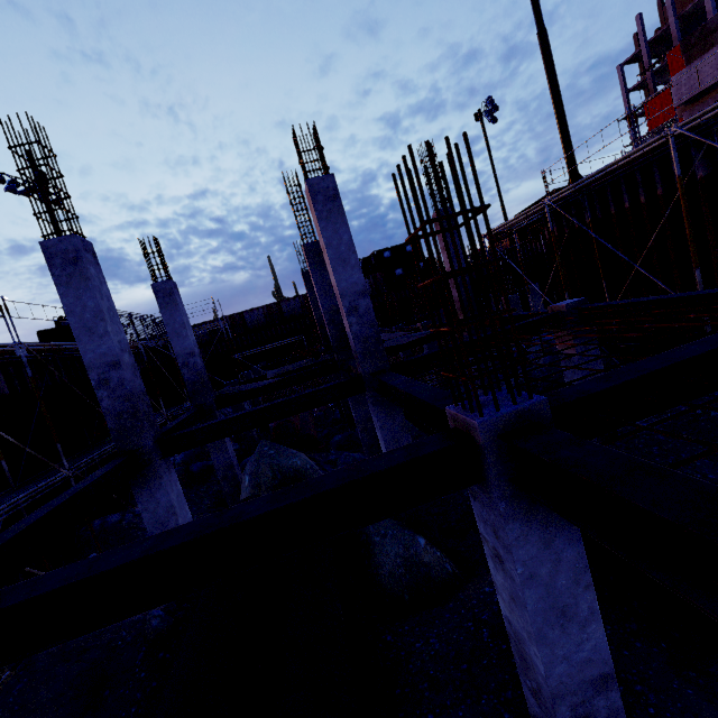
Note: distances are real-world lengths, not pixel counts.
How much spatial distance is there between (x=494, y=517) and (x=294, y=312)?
122 ft

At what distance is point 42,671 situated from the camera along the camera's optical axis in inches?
253

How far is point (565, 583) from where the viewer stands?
2900mm

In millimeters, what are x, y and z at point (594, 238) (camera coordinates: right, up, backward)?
(7892, 4050, -12055)

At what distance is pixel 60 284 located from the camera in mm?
6598

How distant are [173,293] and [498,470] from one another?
38.3 feet

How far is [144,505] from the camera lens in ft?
23.1

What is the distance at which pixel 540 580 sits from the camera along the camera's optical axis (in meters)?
2.86

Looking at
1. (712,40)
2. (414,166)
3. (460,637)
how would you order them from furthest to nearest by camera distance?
1. (712,40)
2. (460,637)
3. (414,166)

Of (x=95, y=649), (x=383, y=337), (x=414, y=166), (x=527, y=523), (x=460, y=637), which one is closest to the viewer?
(x=414, y=166)

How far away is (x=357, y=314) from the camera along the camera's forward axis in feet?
24.7

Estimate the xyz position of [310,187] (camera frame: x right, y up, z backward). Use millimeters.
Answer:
(-985, 3453, -7246)

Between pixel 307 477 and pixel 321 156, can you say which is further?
pixel 307 477

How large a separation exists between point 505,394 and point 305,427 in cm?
1662

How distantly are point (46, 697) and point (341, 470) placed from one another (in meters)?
7.74

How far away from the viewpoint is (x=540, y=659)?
2912mm

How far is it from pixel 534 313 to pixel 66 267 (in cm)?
1056

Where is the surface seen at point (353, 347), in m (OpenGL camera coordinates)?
(-0.11, 0.25, -7.73)

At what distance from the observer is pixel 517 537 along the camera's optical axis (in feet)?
9.20

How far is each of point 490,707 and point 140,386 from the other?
304 inches

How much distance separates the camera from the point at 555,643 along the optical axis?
292 cm

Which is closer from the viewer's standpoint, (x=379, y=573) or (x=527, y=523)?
(x=527, y=523)
